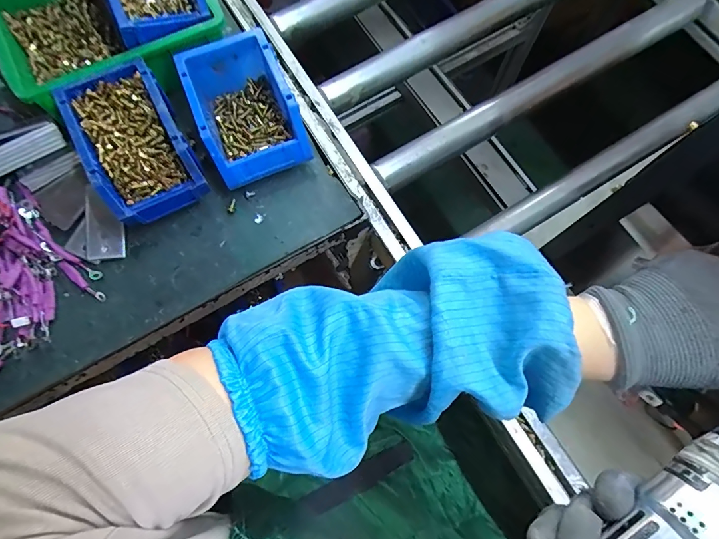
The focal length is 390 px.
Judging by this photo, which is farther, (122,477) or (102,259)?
(102,259)

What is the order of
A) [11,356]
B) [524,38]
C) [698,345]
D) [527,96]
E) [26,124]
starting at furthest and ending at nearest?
1. [524,38]
2. [527,96]
3. [26,124]
4. [11,356]
5. [698,345]

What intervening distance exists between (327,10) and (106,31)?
1.056ft

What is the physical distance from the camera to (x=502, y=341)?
0.24m

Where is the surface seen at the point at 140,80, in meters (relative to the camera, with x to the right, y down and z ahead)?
(-0.249, -0.215, 0.440)

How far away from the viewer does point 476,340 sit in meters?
0.24

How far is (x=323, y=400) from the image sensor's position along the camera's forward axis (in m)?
0.23

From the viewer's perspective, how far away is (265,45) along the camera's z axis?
0.45 meters

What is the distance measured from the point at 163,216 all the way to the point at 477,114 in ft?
1.42

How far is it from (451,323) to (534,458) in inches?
10.72

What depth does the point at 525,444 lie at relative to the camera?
1.352ft

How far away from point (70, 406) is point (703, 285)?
34.8cm

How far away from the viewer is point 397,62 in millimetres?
580

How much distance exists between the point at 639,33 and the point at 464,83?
2.767 feet

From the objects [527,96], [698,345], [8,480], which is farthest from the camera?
[527,96]

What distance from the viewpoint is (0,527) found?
0.14 metres

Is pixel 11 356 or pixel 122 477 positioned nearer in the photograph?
pixel 122 477

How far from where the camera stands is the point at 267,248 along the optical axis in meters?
0.45

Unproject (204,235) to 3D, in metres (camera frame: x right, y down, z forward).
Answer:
(-0.180, -0.039, 0.448)

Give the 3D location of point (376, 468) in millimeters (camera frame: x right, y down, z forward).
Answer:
(21, 245, 475)

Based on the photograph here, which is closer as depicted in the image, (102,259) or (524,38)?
(102,259)

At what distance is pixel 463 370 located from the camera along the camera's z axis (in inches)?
8.96

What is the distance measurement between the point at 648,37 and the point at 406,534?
0.76m
